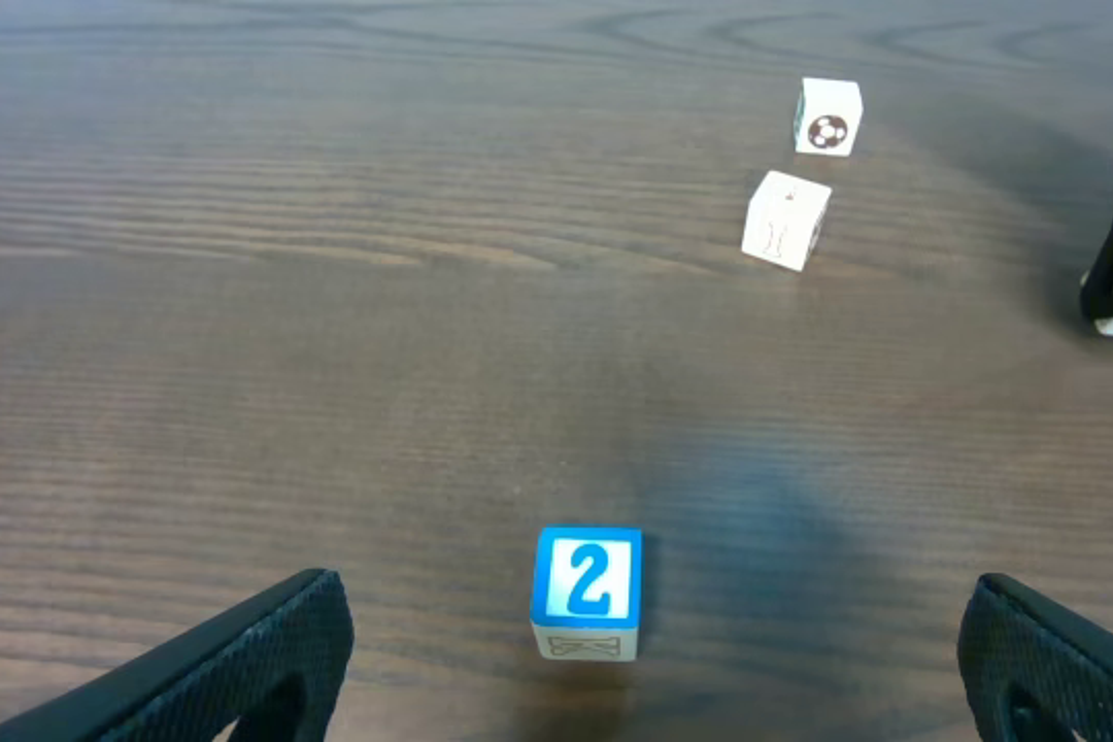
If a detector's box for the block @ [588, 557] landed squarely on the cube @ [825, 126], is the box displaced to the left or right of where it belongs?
Right.
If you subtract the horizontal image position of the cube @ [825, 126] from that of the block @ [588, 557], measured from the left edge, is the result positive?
No.
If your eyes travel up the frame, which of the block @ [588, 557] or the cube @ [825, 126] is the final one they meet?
The cube.
